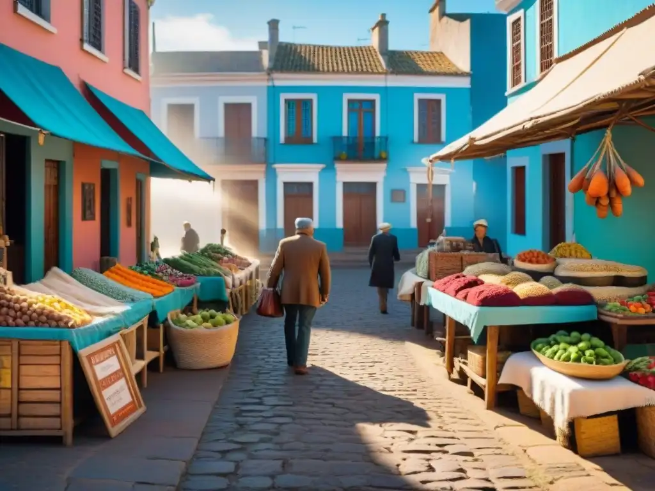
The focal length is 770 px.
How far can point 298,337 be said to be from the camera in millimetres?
9148

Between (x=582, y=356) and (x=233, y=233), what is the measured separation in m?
26.5

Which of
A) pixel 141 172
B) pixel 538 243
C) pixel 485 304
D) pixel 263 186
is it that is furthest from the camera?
pixel 263 186

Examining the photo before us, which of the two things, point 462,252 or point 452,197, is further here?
point 452,197

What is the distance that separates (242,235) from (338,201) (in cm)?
432

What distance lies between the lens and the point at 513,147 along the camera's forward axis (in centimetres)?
1166

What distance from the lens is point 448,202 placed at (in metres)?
32.2

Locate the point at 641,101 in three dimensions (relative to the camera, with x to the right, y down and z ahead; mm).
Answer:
(3057, -1403, 7457)

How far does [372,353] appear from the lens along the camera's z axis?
10.6m

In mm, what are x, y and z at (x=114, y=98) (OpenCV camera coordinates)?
(-3753, -2602, 13531)

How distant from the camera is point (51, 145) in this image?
10.1 m

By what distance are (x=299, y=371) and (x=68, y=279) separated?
2.84 meters

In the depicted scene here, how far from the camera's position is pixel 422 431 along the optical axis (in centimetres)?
670

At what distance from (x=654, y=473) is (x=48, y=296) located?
17.1 feet

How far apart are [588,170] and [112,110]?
25.2ft

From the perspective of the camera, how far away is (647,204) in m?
11.8

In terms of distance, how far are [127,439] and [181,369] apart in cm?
314

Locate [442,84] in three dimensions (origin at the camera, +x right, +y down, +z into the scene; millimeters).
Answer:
(4851, -6759, 32219)

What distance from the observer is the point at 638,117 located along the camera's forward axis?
10391 mm

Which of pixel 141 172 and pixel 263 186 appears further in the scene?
pixel 263 186

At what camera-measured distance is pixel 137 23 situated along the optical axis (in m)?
15.1

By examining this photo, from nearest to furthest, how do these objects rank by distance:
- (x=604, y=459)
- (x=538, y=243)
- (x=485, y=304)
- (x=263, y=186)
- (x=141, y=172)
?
(x=604, y=459) < (x=485, y=304) < (x=141, y=172) < (x=538, y=243) < (x=263, y=186)
